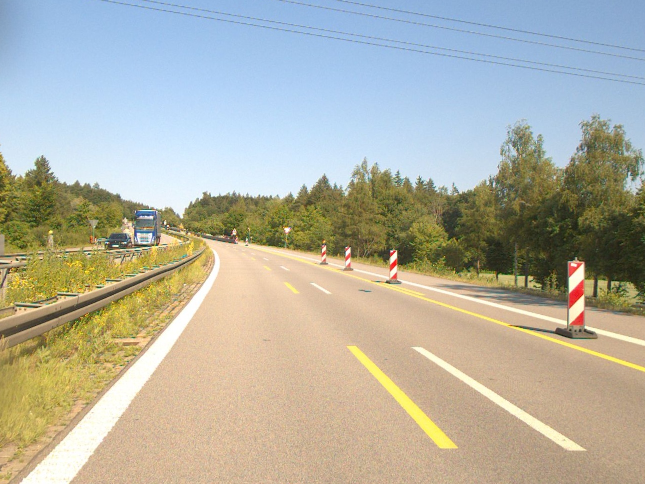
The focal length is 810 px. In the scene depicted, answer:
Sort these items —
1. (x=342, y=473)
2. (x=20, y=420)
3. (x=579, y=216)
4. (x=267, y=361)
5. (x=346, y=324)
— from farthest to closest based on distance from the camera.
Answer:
(x=579, y=216) → (x=346, y=324) → (x=267, y=361) → (x=20, y=420) → (x=342, y=473)

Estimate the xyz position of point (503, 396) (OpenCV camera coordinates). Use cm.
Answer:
(182, 149, 832)

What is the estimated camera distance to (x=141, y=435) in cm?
645

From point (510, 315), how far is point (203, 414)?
11.4 m

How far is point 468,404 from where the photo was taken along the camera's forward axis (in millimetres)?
7880

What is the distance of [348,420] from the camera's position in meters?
7.14

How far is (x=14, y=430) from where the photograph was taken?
6084 millimetres

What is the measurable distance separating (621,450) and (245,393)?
3.64m

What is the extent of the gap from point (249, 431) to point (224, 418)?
600 mm

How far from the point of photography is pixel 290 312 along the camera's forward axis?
17.7 metres

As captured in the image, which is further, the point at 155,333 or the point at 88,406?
the point at 155,333

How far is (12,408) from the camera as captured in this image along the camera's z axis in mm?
6295

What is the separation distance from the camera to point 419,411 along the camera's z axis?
756 cm

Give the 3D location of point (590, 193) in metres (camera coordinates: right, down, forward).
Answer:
(22.90, -3.92, 70.96)

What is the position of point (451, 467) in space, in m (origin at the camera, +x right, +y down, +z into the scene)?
(0.89, 1.50, 5.72)

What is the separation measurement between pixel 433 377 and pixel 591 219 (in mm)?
60961

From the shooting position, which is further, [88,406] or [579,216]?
[579,216]

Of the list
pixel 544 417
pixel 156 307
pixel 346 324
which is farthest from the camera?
pixel 156 307

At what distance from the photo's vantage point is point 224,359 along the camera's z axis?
35.0 feet

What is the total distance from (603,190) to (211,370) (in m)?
64.2

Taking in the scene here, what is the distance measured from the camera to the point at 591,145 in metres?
70.6

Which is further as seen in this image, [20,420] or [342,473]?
[20,420]

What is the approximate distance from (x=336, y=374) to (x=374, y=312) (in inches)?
331
